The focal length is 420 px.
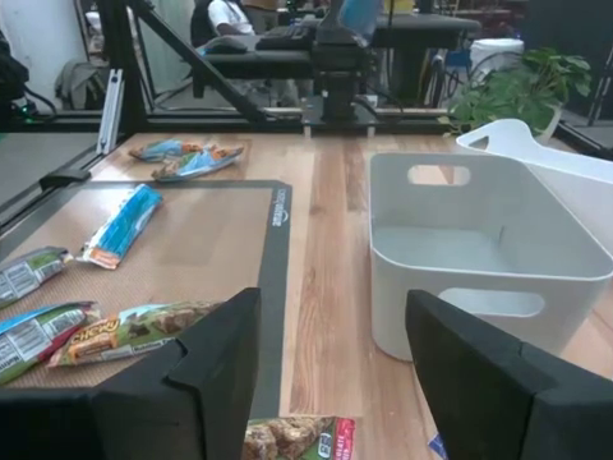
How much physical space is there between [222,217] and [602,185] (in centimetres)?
35.6

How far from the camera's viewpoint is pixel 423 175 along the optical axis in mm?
512

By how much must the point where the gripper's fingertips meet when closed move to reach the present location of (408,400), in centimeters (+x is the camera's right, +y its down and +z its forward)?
(5.5, 8.6, 14.7)

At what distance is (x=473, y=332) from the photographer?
7.9cm

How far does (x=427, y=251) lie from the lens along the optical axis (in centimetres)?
40.1

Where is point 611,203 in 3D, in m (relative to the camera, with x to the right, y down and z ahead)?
(0.251, -0.022, 0.345)

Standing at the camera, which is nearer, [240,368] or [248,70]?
[240,368]

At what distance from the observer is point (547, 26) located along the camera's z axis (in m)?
3.826

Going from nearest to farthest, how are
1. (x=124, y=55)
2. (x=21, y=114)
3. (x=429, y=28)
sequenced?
(x=124, y=55) → (x=21, y=114) → (x=429, y=28)

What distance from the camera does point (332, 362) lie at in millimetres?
282

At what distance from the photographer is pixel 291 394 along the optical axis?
258 millimetres

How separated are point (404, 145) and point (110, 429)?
68.8cm

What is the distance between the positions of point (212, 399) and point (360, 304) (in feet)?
0.914

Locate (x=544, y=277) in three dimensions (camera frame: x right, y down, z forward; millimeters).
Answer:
(129, 26, 226)

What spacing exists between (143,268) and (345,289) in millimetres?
183

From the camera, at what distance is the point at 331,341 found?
29.9 centimetres

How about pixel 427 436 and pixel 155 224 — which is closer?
pixel 427 436

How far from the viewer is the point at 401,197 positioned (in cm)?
41.8

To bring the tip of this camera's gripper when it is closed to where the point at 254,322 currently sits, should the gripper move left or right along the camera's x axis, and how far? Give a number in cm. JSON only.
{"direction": "left", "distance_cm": 1.9}

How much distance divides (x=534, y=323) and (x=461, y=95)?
0.500 metres

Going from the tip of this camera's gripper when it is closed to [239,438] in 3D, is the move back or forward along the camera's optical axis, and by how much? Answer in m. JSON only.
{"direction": "back", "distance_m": 0.026}

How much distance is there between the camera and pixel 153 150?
0.614m

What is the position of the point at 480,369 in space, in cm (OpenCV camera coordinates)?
(3.0, 2.4, 7.1)

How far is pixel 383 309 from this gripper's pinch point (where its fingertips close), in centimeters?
16.6

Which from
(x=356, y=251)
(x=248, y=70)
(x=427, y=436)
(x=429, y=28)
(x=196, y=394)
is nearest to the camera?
(x=196, y=394)

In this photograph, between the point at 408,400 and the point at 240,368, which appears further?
the point at 408,400

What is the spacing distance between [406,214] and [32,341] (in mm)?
337
